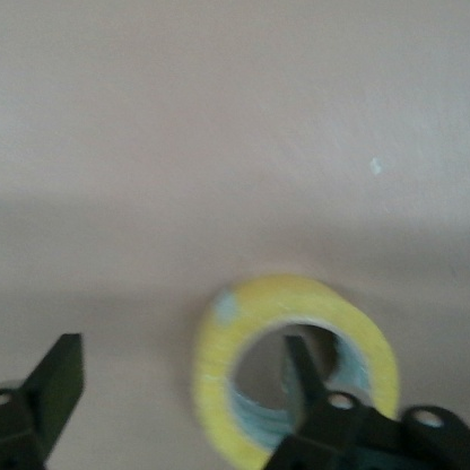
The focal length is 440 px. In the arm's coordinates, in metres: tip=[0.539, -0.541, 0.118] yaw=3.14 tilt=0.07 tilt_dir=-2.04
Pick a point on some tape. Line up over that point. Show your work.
Tape: at (244, 429)
Going straight down, the gripper lands at: (187, 298)
Gap right in the image ≈ 0.030 m
Gap up in the image ≈ -0.064 m
Image right, in the arm's axes = (cos(yaw), sin(yaw)) = (cos(3.14), sin(3.14)) = (-1.000, 0.002)
Image up, in the arm's axes = (-sin(yaw), cos(yaw)) = (-0.002, -1.000)
Move = gap right × image right + gap up × image up = 0.030 × (-1.000, 0.002) + (-0.064) × (-0.002, -1.000) = (-0.030, 0.064) m
New position = tip + move = (0.539, -0.541) + (-0.030, 0.064) = (0.509, -0.477) m
Distance to move = √((-0.030)² + 0.064²) = 0.071 m
Lined up already (within 0.02 m)? 0.071 ≥ 0.02, so no
